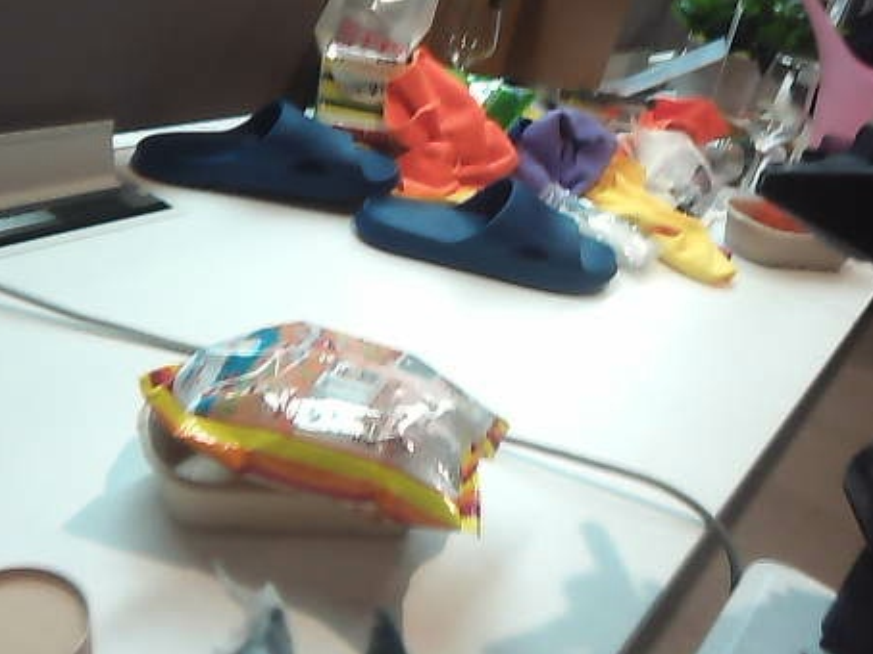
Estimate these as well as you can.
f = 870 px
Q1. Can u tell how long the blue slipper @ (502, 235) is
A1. Measured end to end, the blue slipper @ (502, 235) is approximately 25.4 centimetres.

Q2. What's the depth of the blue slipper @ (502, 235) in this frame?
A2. The depth of the blue slipper @ (502, 235) is 86.8 centimetres.

